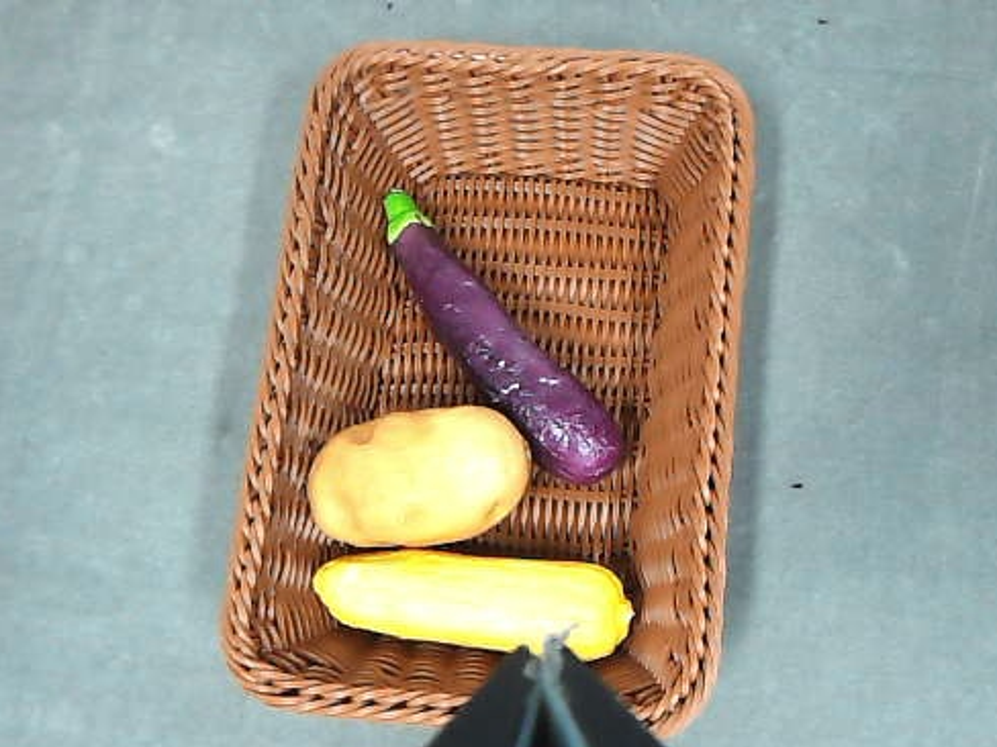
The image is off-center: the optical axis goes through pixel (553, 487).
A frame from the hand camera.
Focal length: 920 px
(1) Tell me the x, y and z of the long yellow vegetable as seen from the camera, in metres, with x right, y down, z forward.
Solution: (-0.024, 0.047, 0.372)
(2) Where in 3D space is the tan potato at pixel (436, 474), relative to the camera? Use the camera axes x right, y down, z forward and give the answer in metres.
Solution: (-0.046, -0.005, 0.363)
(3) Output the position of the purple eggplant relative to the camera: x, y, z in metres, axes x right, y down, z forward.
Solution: (0.007, -0.024, 0.385)
